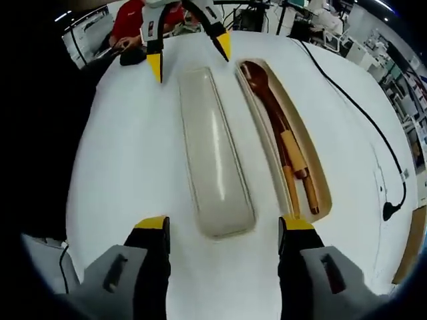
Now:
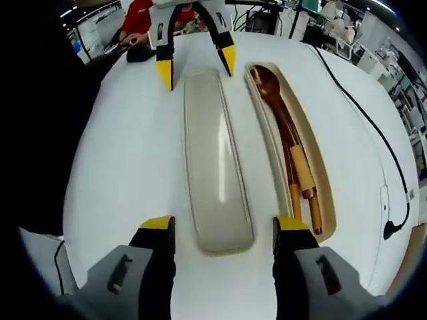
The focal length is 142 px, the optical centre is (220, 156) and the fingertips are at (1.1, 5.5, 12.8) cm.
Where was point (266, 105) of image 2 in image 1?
[257, 97]
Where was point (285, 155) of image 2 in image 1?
[276, 140]
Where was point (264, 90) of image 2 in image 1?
[254, 83]
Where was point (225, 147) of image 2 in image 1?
[221, 137]
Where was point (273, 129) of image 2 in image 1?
[265, 119]
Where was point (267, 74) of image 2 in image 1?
[256, 69]
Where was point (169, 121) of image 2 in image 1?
[165, 116]
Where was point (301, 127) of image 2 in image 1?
[290, 115]
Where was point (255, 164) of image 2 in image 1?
[251, 151]
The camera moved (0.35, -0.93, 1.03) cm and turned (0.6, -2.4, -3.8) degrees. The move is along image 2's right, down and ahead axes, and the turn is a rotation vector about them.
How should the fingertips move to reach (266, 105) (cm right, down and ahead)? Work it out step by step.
Same point in image 1: (257, 97)
Lens distortion: small
With the camera's turn undone = (257, 97) rotated by (-0.6, 2.4, 3.8) degrees = (267, 101)
Disparity in y = 101 - 105 = -4 px, too small to triangulate
Depth ≈ 15.9 cm
Right of the camera ≈ 5.6 cm
Down from the camera ≈ -6.3 cm
Offset = (right, down, depth) - fingertips = (5.6, -6.3, 15.9) - (1.1, 5.5, 12.8) = (4.5, -11.8, 3.1) cm
If I closed now, would that point be between the fingertips? no
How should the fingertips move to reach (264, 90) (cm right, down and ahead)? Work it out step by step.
Same point in image 1: (254, 83)
Lens distortion: too large to triangulate
Depth ≈ 15.9 cm
Right of the camera ≈ 5.5 cm
Down from the camera ≈ -8.3 cm
Offset = (right, down, depth) - fingertips = (5.5, -8.3, 15.9) - (1.1, 5.5, 12.8) = (4.4, -13.8, 3.1) cm
If I closed now, would that point be between the fingertips? no
